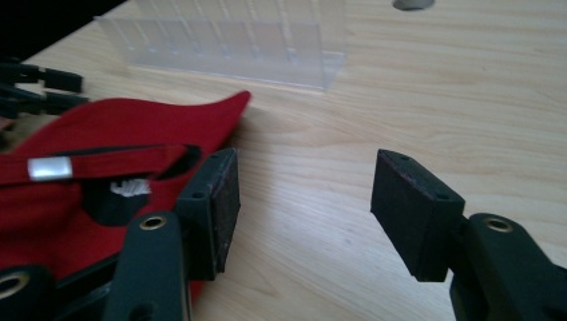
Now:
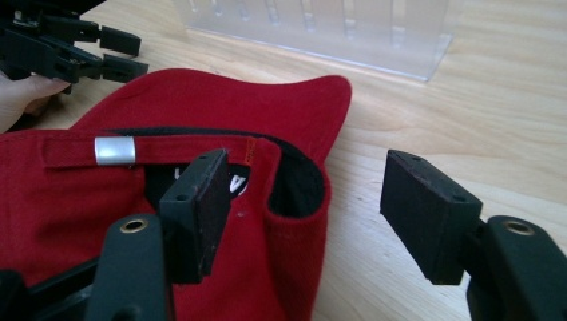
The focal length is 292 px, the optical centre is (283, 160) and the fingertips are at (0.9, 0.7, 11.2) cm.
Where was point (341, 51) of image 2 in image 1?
[256, 72]
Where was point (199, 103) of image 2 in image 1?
[134, 126]
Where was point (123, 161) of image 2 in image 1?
[60, 177]
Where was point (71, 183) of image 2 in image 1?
[6, 199]
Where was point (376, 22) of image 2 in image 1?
[274, 45]
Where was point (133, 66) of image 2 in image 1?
[74, 100]
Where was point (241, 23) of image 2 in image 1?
[173, 56]
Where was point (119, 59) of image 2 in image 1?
[61, 96]
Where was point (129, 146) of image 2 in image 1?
[63, 164]
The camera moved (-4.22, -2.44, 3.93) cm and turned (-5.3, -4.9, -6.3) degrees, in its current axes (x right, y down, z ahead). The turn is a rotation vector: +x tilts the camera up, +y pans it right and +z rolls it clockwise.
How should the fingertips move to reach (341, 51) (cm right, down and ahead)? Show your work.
Same point in image 1: (256, 72)
Lens distortion: small
Without the rotation = (256, 72) rotated by (5.3, 4.9, 6.3) degrees = (292, 41)
Disparity in x = 292 − 341 = -49 px
Pixels from centre = 292 − 283 = 9 px
Depth = (focal length × move right − pixels from centre × move ahead) ÷ disparity = (292 × (-4.22) − 9 × 3.93) ÷ (-49) = (-1232.24 − 35.37) ÷ (-49) = -1267.61 ÷ (-49) = 25.9 cm
Right of the camera = (x − centre x) × depth ÷ focal length = (341 − 283) × 25.9 ÷ 292 = 5.1 cm
Down from the camera = (y − centre y) × depth ÷ focal length = (51 − 160) × 25.9 ÷ 292 = -9.7 cm
From the fingertips = (right, down, depth) − fingertips = (5.1, -9.7, 25.9) − (0.9, 0.7, 11.2) = (4.2, -10.4, 14.7) cm
Between the fingers? no
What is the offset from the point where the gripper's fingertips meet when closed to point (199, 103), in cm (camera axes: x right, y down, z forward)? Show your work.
Same point in image 1: (134, 126)
Lens distortion: small
Without the rotation = (134, 126) rotated by (5.3, 4.9, 6.3) degrees = (168, 86)
Disparity in x = 168 − 199 = -31 px
Pixels from centre = 168 − 283 = -115 px
Depth = (focal length × move right − pixels from centre × move ahead) ÷ disparity = (292 × (-4.22) − (-115) × 3.93) ÷ (-31) = (-1232.24 − (-451.95)) ÷ (-31) = -780.29 ÷ (-31) = 25.2 cm
Right of the camera = (x − centre x) × depth ÷ focal length = (199 − 283) × 25.2 ÷ 292 = -7.2 cm
Down from the camera = (y − centre y) × depth ÷ focal length = (103 − 160) × 25.2 ÷ 292 = -4.9 cm
From the fingertips = (right, down, depth) − fingertips = (-7.2, -4.9, 25.2) − (0.9, 0.7, 11.2) = (-8.1, -5.6, 14.0) cm
Between the fingers? no
